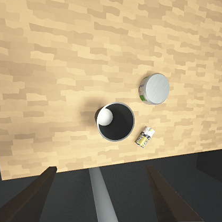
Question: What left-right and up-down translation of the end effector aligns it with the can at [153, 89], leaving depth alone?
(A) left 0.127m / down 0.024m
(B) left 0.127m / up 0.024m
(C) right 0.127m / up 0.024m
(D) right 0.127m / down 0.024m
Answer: (C) right 0.127m / up 0.024m

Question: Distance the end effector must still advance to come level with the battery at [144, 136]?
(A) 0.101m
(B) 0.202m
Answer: (B) 0.202m

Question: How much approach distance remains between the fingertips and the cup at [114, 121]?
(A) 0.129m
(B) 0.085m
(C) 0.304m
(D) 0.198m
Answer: (D) 0.198m

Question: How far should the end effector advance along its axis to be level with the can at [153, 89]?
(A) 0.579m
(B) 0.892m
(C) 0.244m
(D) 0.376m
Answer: (C) 0.244m

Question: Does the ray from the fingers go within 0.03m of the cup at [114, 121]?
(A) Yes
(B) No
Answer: (B) No

